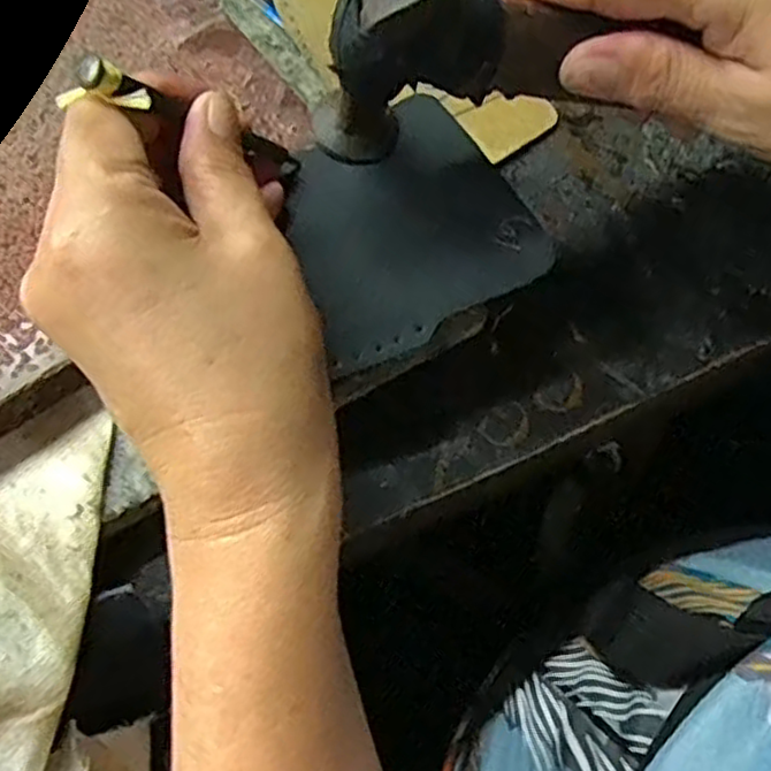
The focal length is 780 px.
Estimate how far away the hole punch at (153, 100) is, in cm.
23.1
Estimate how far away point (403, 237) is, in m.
0.263
